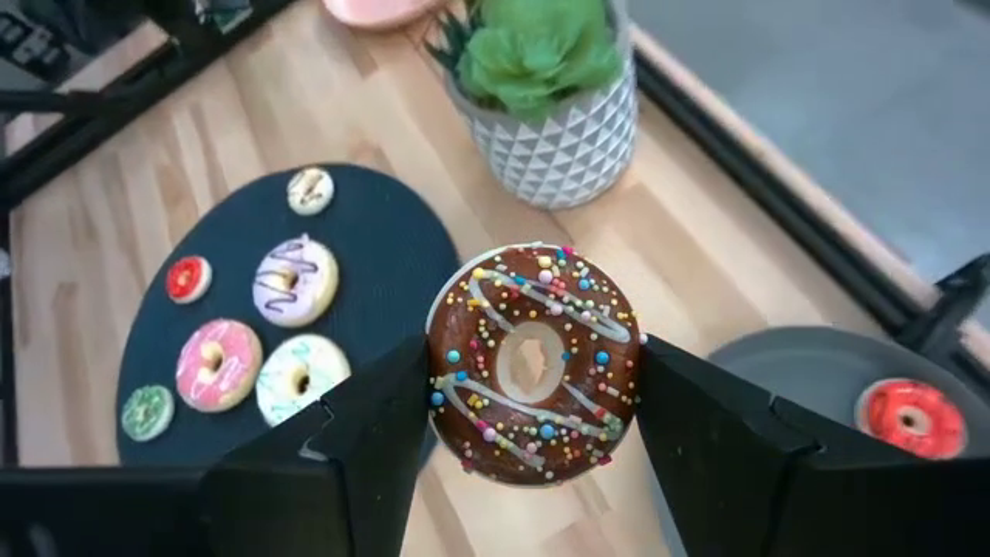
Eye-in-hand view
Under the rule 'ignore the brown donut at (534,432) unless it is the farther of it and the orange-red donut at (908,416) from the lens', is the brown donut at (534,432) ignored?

yes

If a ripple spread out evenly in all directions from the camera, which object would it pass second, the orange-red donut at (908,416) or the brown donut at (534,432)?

the orange-red donut

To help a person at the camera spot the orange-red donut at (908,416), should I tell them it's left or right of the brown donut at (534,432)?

right

